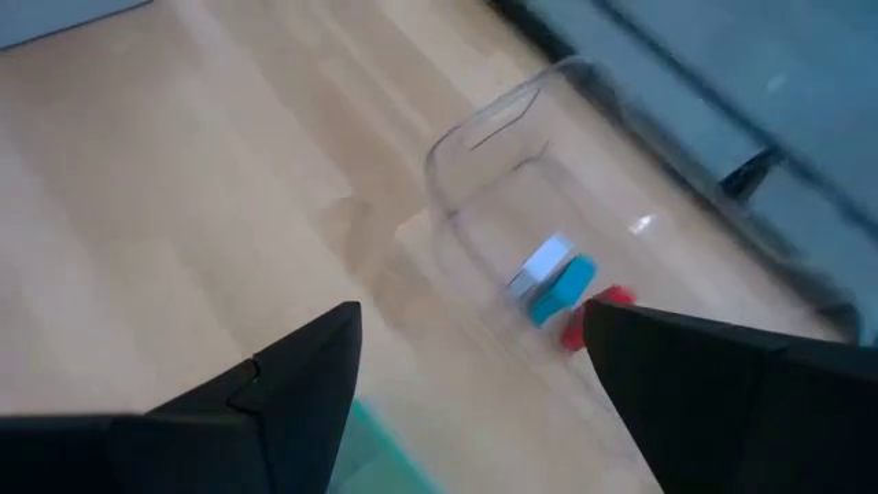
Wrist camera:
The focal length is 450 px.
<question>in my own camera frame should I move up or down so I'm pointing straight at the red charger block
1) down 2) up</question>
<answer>1) down</answer>
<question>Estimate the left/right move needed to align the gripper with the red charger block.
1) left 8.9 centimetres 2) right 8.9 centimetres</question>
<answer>2) right 8.9 centimetres</answer>
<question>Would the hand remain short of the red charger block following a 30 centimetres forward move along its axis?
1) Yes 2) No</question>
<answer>2) No</answer>
